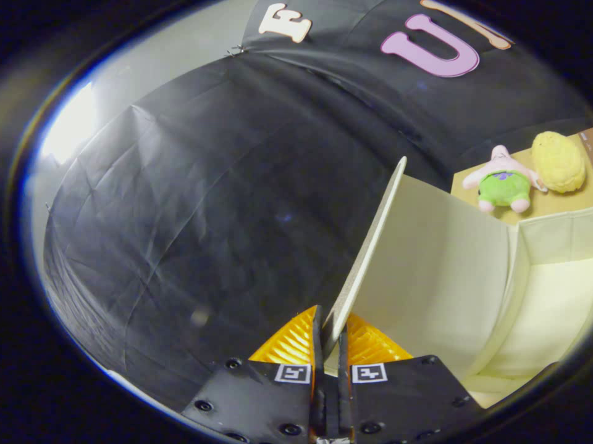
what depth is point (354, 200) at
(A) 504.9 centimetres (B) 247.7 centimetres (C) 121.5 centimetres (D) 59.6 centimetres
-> (D) 59.6 centimetres
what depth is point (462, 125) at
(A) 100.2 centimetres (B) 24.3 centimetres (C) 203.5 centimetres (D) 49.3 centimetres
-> (D) 49.3 centimetres
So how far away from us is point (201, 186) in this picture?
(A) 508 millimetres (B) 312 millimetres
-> (A) 508 millimetres
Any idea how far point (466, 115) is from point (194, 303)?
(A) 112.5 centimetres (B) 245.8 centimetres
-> (A) 112.5 centimetres
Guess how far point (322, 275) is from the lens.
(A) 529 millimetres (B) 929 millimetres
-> (A) 529 millimetres
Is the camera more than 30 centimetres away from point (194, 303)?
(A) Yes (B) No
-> (A) Yes
